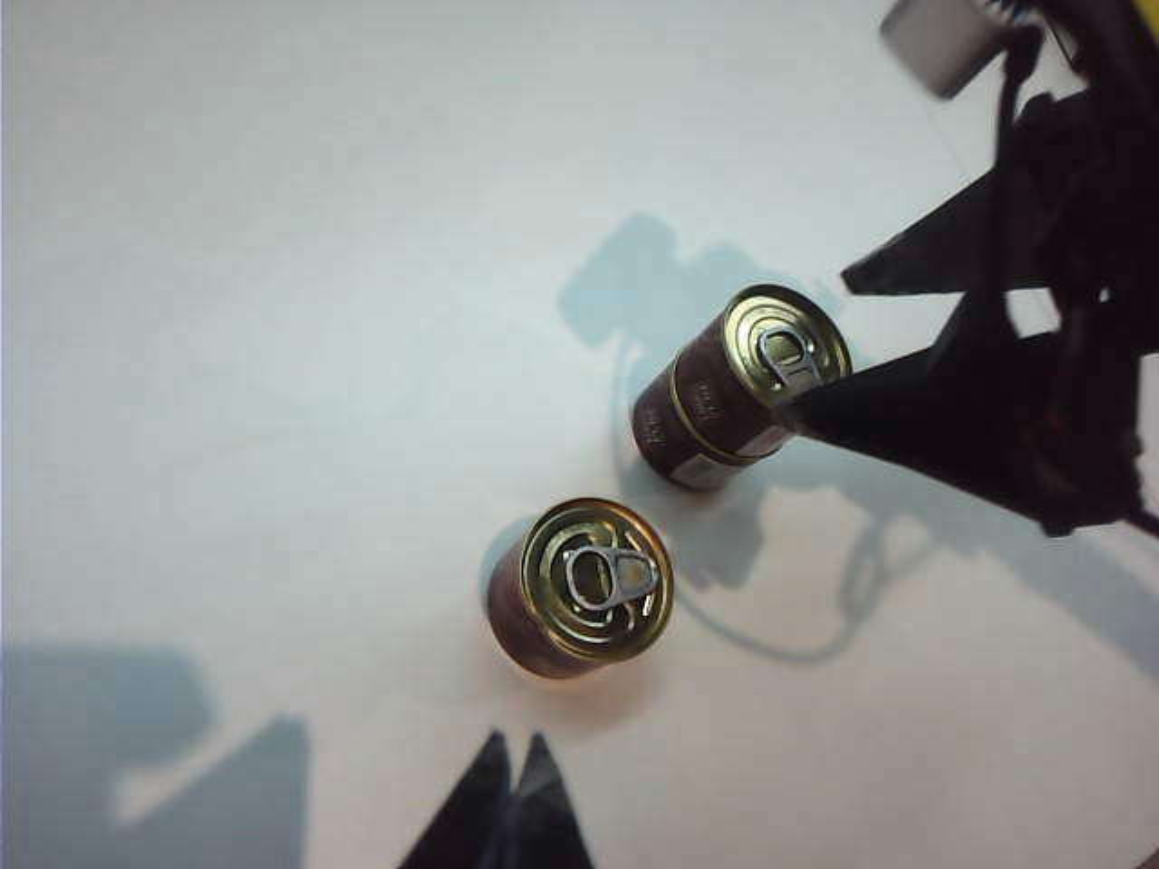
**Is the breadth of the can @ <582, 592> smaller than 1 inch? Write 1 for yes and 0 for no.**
0

